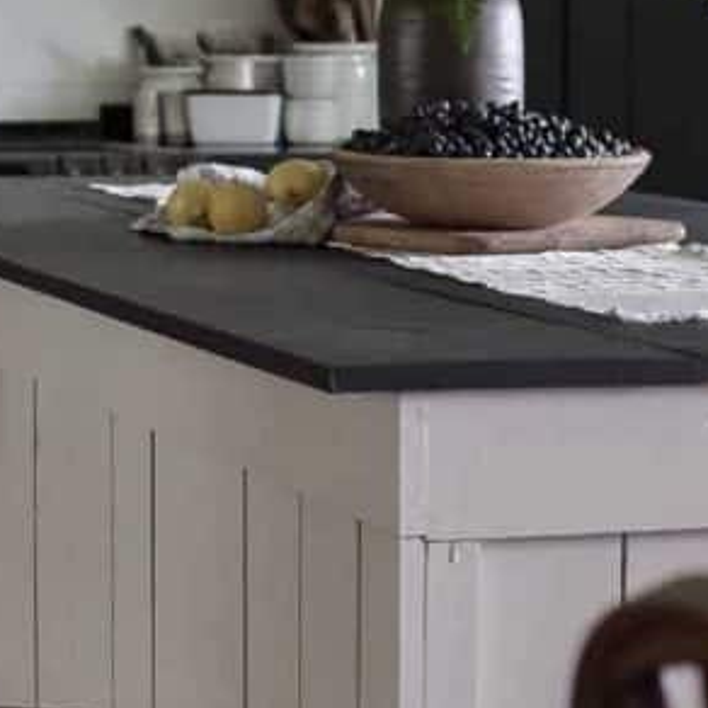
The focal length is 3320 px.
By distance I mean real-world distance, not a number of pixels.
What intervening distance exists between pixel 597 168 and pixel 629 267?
189mm

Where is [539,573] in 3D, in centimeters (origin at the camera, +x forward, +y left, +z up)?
(225, -13, -15)

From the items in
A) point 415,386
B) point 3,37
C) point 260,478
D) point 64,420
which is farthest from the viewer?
point 3,37

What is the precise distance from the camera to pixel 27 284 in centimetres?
294

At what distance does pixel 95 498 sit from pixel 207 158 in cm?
213

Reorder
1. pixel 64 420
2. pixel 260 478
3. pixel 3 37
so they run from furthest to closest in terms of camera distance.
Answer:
1. pixel 3 37
2. pixel 64 420
3. pixel 260 478

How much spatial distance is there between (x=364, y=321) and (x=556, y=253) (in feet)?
2.08

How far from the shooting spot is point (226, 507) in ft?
8.75

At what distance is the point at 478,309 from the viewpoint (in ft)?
8.44

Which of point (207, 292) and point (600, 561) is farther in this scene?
point (207, 292)

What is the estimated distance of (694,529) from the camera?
7.49 ft

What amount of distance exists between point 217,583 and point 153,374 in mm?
202

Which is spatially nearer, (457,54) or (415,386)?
(415,386)

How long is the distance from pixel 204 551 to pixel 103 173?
2354mm

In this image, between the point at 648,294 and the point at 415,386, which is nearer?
the point at 415,386

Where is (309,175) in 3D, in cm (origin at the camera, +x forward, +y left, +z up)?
(330, 4, 18)

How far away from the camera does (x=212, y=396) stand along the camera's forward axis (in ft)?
8.69

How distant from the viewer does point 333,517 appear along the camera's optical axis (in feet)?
7.84

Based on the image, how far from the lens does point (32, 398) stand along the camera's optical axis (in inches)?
125

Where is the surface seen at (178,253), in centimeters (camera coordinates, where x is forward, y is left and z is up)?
(313, 16, 9)

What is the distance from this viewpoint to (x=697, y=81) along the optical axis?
5.82 m

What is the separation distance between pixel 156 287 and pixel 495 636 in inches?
25.0

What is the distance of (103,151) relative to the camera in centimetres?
513
